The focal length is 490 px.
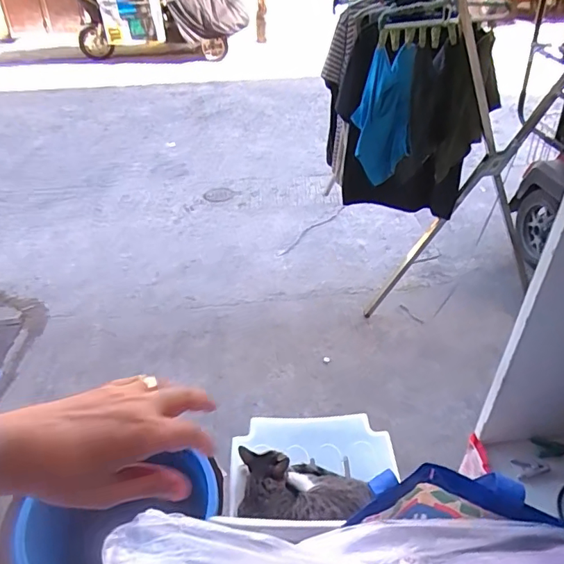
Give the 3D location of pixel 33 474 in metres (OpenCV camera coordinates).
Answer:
(-0.150, 0.116, 0.296)

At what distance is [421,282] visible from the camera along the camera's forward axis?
7.373ft

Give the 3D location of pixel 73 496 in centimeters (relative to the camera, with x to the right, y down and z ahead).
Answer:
(-13.1, 13.5, 30.7)

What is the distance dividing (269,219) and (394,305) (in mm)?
972

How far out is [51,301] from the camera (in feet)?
7.55

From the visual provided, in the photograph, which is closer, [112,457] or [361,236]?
[112,457]

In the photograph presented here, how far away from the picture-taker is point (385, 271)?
2.35 meters

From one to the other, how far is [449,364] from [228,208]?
1.64m

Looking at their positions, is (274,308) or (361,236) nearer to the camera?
(274,308)

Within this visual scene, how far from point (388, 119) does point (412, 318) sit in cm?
91.1

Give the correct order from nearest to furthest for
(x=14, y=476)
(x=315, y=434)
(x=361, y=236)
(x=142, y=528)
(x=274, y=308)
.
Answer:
1. (x=14, y=476)
2. (x=142, y=528)
3. (x=315, y=434)
4. (x=274, y=308)
5. (x=361, y=236)

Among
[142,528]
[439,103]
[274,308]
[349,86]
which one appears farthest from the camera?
[274,308]

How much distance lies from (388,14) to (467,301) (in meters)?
1.18

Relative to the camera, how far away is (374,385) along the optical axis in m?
1.77

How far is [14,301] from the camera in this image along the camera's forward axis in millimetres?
2190

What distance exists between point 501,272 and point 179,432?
2063mm

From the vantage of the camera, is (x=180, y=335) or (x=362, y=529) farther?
(x=180, y=335)

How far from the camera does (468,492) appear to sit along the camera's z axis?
526 mm

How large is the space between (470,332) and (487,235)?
2.721ft

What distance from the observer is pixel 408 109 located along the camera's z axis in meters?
1.51

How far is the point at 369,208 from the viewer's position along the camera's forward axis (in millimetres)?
2817

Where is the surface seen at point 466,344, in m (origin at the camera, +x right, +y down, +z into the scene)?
(0.710, 0.239, 1.883)

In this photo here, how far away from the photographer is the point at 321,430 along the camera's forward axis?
1159 mm
